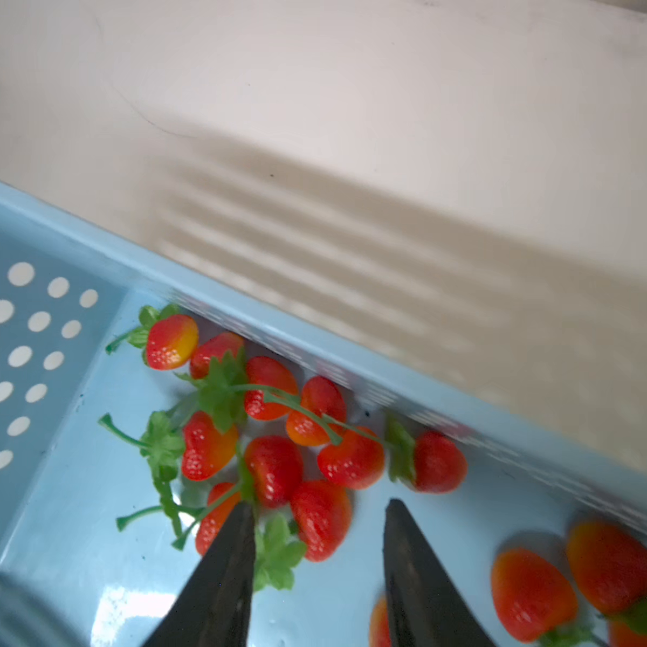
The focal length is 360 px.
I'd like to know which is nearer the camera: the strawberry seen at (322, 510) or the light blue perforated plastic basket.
strawberry
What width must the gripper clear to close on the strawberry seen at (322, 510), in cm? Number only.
2.2
